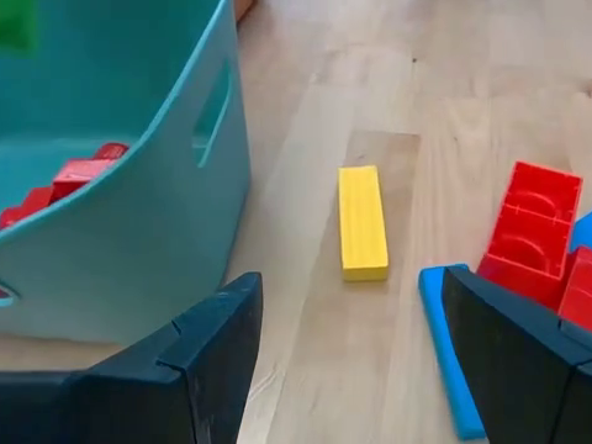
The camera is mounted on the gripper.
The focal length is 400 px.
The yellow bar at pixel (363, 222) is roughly 25 millimeters across.
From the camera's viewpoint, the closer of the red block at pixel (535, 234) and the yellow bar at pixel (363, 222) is the red block.
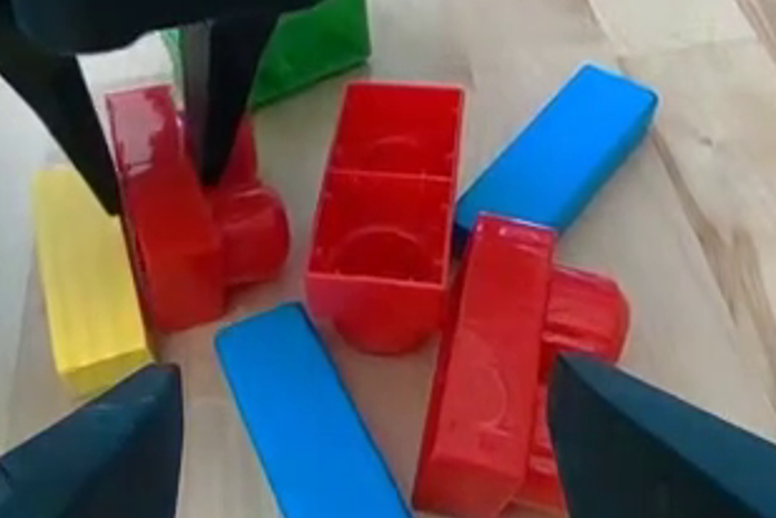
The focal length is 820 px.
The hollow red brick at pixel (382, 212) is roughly 31 millimeters across.
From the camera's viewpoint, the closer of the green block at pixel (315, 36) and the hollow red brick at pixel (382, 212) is the hollow red brick.
